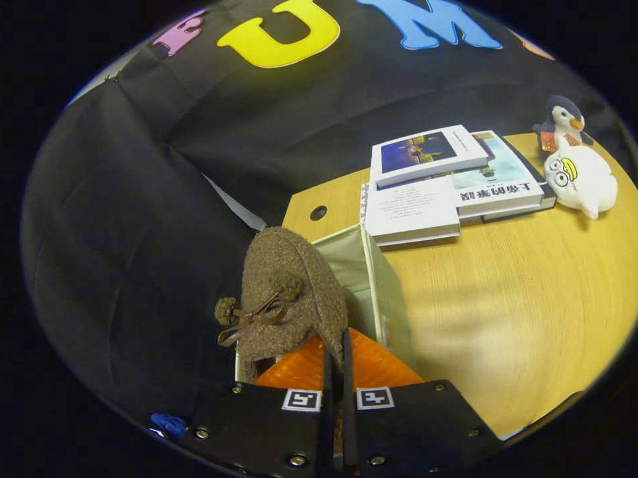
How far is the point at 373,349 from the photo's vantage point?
0.348ft

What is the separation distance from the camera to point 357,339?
0.119 meters

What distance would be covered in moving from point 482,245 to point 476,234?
0.085 ft

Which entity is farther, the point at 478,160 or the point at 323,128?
the point at 323,128

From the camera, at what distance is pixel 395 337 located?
0.200m

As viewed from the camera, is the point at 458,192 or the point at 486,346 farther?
the point at 458,192

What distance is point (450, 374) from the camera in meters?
0.206

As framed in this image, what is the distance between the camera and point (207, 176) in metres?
0.829

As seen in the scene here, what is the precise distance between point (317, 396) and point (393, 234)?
1.019ft

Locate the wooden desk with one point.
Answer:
(525,312)

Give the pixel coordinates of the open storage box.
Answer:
(372, 285)

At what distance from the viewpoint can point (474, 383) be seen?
0.175 meters

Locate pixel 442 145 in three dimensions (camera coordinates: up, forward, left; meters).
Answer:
(0.222, 0.353, -0.243)

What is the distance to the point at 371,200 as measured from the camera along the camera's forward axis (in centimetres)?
40.9

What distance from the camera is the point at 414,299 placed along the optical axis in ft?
1.014

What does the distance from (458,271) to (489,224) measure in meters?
0.119

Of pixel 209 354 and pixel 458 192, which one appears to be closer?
pixel 458 192

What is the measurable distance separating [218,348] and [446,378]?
776mm

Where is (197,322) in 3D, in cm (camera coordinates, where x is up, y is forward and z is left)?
(-34.1, 65.8, 45.5)

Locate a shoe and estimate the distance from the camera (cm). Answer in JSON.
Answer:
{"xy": [286, 295], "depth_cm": 13.7}
